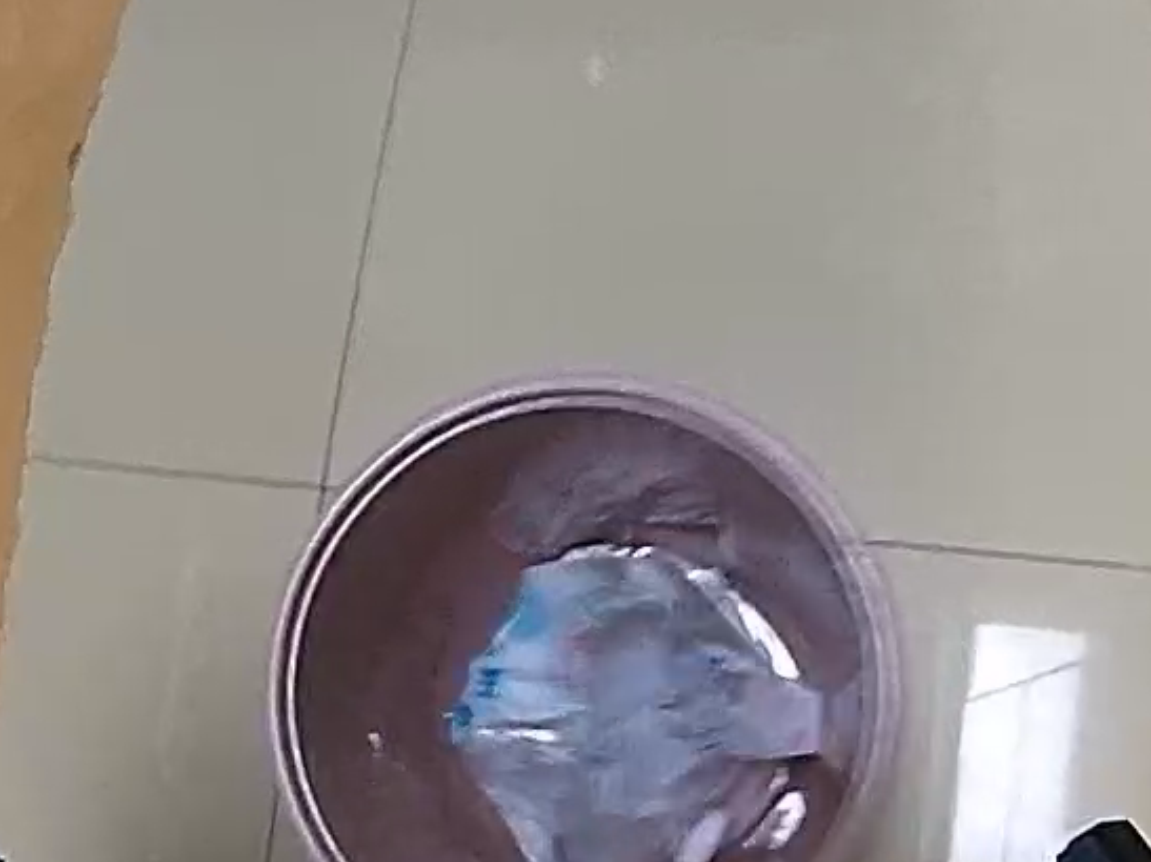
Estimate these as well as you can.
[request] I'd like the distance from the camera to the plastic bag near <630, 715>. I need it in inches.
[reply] 21.2 inches
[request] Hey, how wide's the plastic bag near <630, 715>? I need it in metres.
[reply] 0.139 metres
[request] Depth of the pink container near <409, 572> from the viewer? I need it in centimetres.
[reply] 50.8 centimetres
